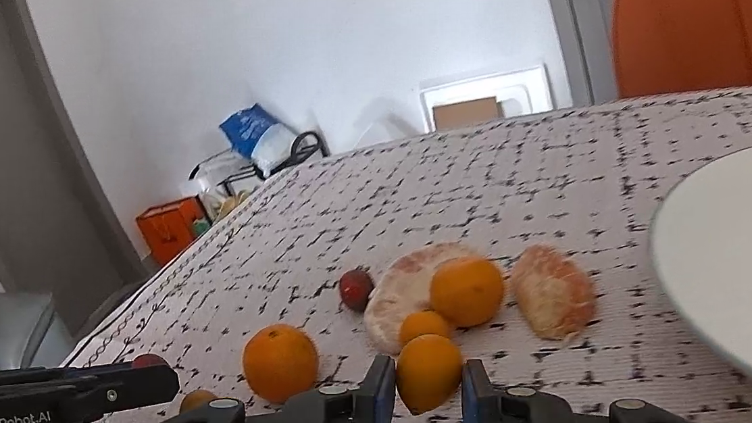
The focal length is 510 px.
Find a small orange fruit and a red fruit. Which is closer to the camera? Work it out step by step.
Small orange fruit: at (468, 285), depth: about 24.7 cm
Red fruit: at (355, 285), depth: about 29.6 cm
Depths: 24.7 < 29.6
Closer to the camera: small orange fruit
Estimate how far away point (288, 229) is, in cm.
45.3
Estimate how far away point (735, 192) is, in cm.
24.0
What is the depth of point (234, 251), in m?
0.457
